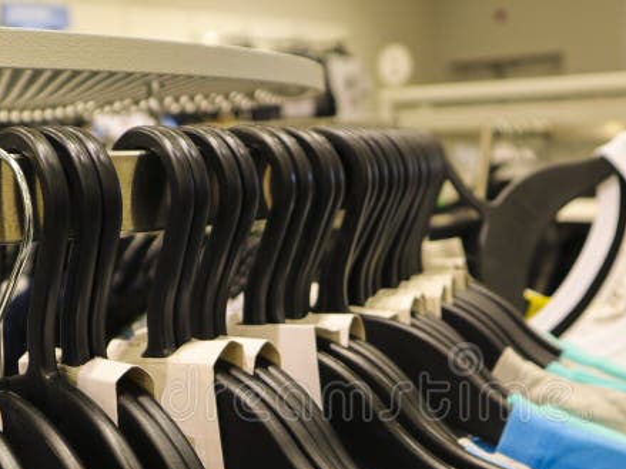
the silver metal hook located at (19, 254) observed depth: 49 centimetres
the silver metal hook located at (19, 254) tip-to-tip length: 9 centimetres
